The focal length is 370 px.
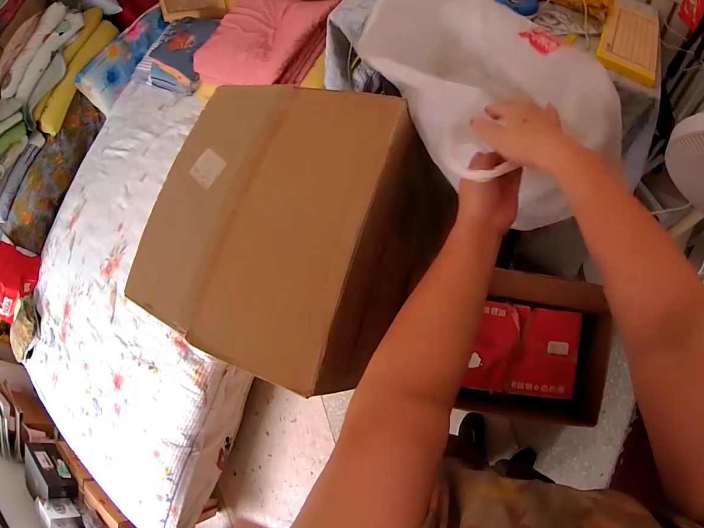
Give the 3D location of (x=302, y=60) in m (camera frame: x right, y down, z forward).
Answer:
(-0.197, -0.654, 1.086)

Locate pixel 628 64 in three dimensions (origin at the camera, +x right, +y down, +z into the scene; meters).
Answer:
(0.550, -0.426, 0.525)

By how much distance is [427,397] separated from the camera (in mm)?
270

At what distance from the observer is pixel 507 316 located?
3.109 feet

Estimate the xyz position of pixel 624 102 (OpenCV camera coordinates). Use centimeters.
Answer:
(56.7, -35.3, 57.7)

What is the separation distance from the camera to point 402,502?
0.643 ft

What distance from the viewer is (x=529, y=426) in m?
1.064

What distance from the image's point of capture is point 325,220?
0.516 m

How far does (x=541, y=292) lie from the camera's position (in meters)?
0.922

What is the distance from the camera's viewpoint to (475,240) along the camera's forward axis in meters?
0.332

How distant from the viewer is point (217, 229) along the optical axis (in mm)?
567

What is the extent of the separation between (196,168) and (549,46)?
0.629 m

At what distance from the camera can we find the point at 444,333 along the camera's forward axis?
297mm
